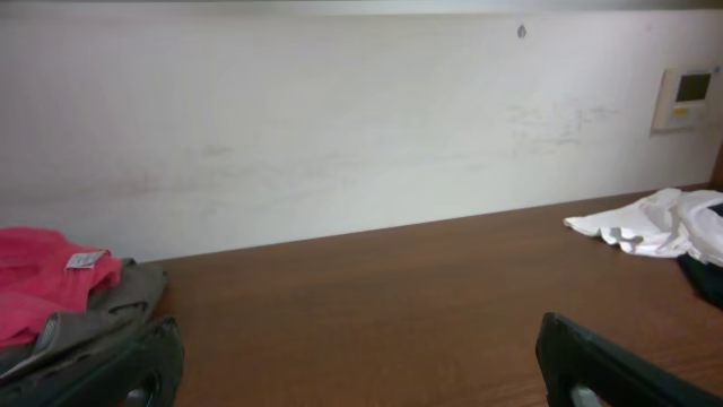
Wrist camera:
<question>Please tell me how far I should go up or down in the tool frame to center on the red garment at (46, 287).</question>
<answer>Down: 14.8 cm</answer>
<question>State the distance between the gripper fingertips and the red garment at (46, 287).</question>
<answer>About 38.6 cm</answer>
